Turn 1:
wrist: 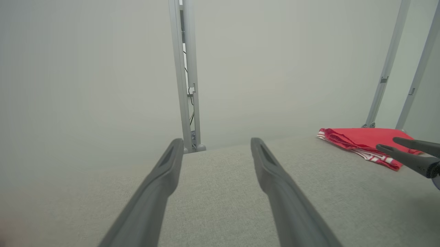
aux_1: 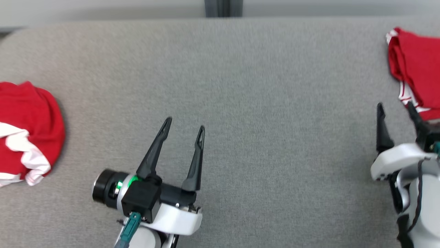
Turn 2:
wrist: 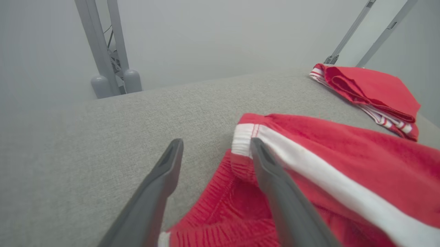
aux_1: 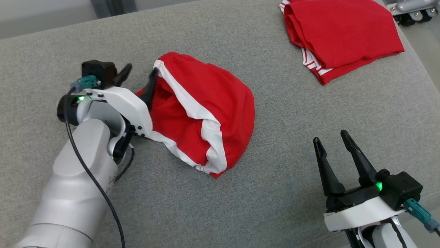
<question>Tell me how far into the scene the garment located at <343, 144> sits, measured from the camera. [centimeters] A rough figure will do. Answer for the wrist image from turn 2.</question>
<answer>About 10 centimetres.</answer>
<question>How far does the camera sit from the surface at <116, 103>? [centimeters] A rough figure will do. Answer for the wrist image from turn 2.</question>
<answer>About 20 centimetres.</answer>
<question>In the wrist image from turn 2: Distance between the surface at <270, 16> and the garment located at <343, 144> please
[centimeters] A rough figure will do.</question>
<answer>About 59 centimetres.</answer>
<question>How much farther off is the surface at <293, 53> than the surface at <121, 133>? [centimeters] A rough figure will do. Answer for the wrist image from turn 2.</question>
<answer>About 59 centimetres.</answer>
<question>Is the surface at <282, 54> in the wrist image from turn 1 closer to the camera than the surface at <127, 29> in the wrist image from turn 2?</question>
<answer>No.</answer>
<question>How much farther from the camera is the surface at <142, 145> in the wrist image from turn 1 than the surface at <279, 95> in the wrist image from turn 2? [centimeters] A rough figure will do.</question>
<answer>40 centimetres.</answer>
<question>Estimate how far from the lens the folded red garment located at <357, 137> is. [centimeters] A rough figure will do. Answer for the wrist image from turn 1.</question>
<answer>About 44 centimetres.</answer>
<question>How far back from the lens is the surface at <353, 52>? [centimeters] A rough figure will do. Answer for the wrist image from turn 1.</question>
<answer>About 79 centimetres.</answer>
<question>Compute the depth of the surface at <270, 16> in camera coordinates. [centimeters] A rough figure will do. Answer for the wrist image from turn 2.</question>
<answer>About 56 centimetres.</answer>
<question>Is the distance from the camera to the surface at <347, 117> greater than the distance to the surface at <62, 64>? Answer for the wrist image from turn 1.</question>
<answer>Yes.</answer>
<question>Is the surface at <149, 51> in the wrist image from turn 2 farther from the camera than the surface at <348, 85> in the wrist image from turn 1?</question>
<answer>No.</answer>
